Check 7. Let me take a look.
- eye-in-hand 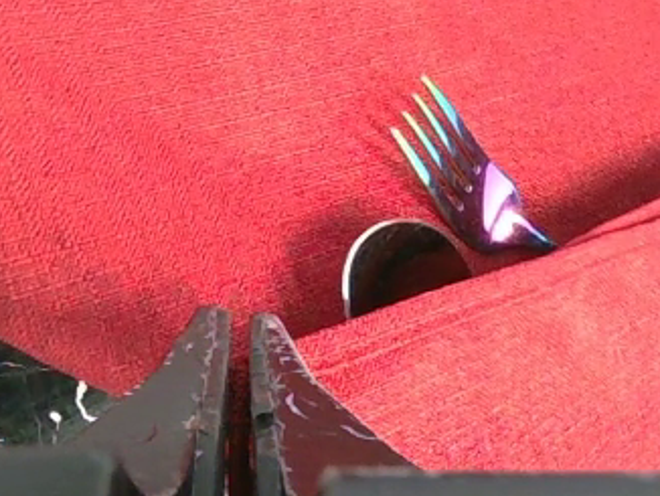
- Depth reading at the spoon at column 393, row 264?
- Roughly 19.3 centimeters.
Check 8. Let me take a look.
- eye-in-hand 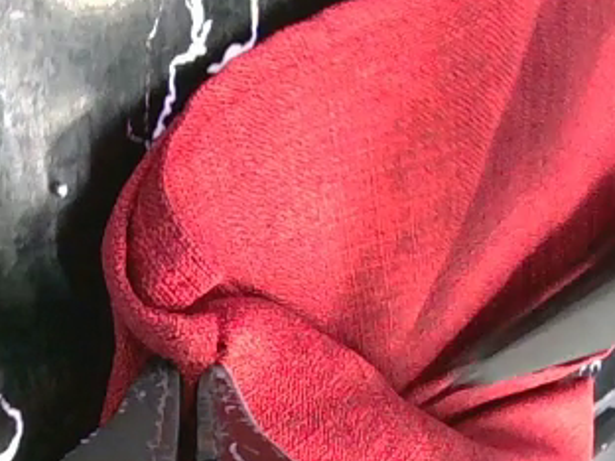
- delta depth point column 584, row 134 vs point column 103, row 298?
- Estimated 10.1 centimeters.
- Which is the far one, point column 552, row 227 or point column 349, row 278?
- The more distant is point column 552, row 227.
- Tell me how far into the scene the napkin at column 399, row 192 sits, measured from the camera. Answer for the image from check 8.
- Roughly 17.5 centimeters from the viewpoint.
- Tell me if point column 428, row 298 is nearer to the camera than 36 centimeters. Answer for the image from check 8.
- Yep.
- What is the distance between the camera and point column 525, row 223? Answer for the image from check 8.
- Roughly 22.8 centimeters from the viewpoint.
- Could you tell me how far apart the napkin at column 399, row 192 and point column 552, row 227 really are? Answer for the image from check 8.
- They're about 8.9 centimeters apart.
